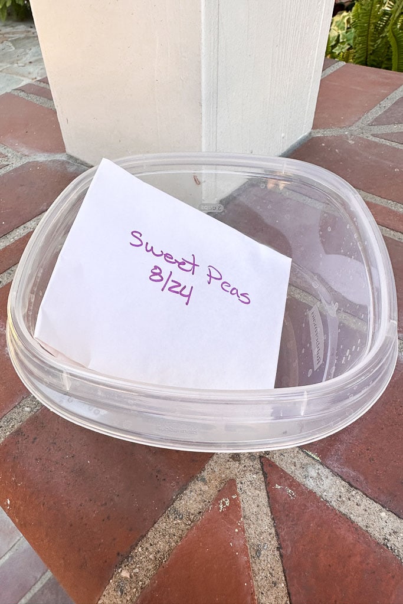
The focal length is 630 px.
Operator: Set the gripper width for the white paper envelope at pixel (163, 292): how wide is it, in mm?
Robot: Somewhere near 101 millimeters.
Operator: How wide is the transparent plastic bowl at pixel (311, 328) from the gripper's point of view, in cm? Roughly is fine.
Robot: I'd estimate 16 centimeters.
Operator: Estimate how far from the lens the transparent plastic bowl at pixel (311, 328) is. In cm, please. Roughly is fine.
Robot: 28 centimeters, roughly.
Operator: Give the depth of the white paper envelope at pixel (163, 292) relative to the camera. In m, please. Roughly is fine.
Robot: Close to 0.27 meters.
